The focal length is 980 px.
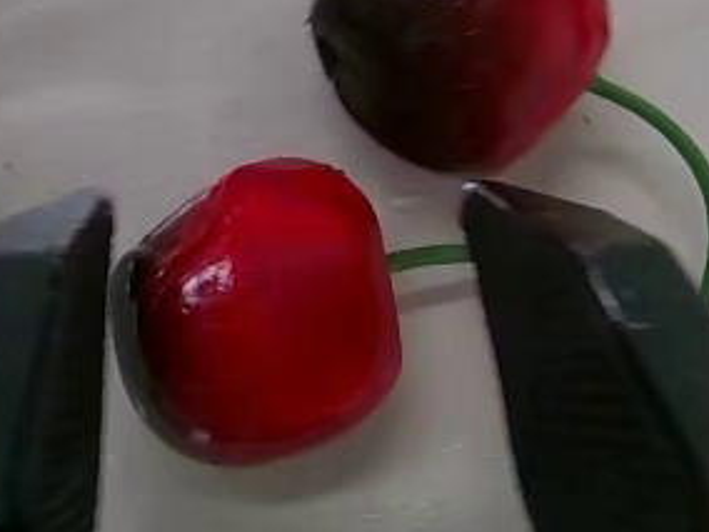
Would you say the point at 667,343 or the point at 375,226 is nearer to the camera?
the point at 667,343

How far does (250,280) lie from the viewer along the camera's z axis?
0.096 meters

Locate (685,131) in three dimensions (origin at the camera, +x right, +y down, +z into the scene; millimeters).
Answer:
(39, -16, 123)

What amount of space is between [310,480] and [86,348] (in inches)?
1.99

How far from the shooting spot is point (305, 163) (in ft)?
0.352

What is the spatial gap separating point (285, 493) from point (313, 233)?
40 millimetres

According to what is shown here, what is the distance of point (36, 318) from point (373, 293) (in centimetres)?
4.5

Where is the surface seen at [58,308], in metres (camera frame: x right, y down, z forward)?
(-0.022, 0.003, 0.072)

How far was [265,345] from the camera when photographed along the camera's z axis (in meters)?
0.095

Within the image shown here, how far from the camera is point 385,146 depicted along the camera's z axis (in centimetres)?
11.8

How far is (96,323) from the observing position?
0.083 m

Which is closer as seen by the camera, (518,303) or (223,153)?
(518,303)

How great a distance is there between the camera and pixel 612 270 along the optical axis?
76 millimetres

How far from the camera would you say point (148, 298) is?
0.316ft

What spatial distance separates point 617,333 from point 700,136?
0.196 feet

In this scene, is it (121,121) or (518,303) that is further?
(121,121)

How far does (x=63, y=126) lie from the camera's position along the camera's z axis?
0.120 meters
